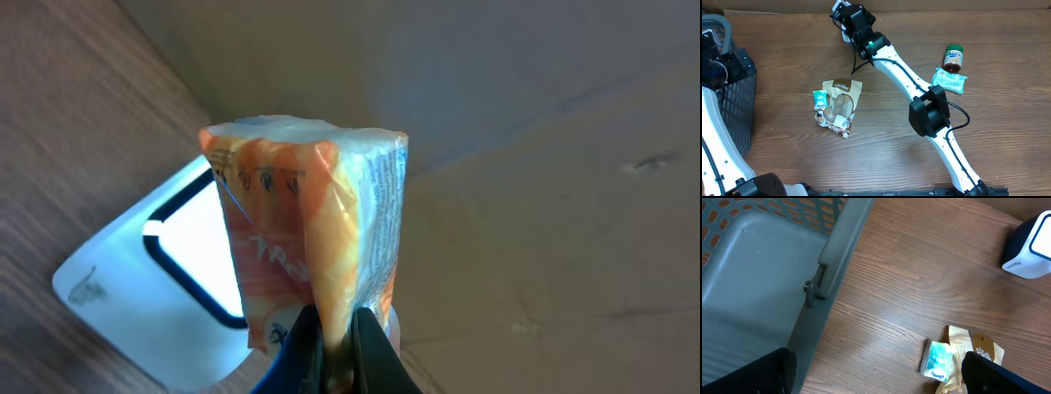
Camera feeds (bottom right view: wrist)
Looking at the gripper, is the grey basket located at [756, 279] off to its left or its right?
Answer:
Left
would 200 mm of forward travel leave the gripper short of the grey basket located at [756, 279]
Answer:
Yes
